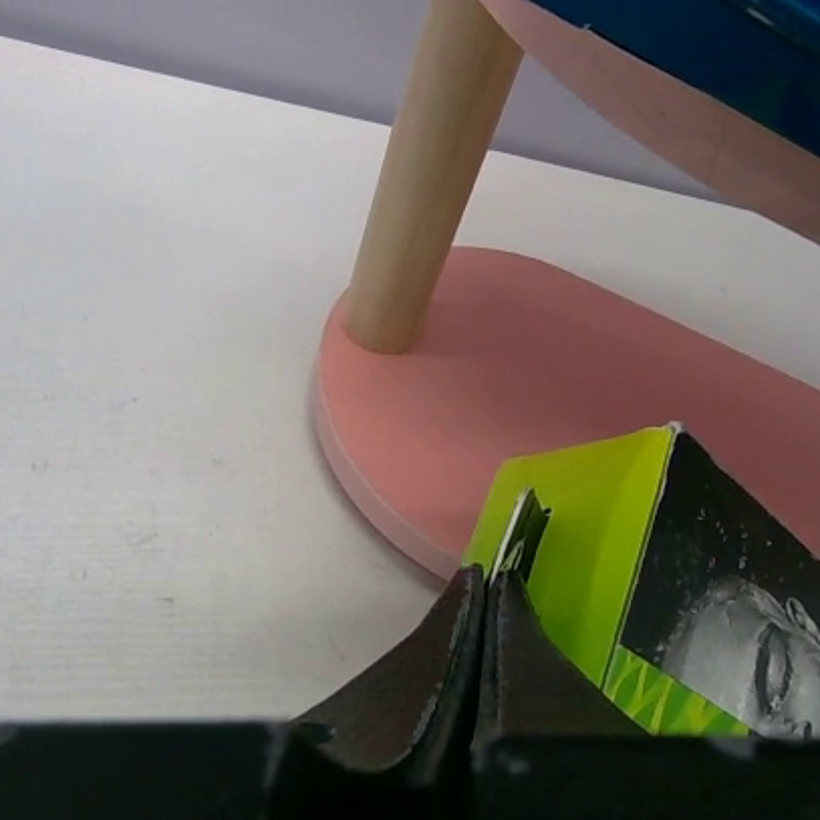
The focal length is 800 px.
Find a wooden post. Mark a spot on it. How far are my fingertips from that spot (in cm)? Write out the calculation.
Where the fingertips would meet: pixel (494, 583), depth ≈ 14.9 cm
Wooden post: pixel (466, 61), depth ≈ 21.5 cm
Ahead = object depth − fingertip depth = 21.5 − 14.9 = 6.6 cm
Right of the fingertips ≈ -1.0 cm
Down from the fingertips ≈ -13.5 cm
Total distance = √(ahead² + right² + down²) = √(6.6² + (-1.0)² + (-13.5)²) = 15.1 cm
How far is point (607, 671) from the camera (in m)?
0.14
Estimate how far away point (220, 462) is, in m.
0.29
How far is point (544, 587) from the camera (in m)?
0.15
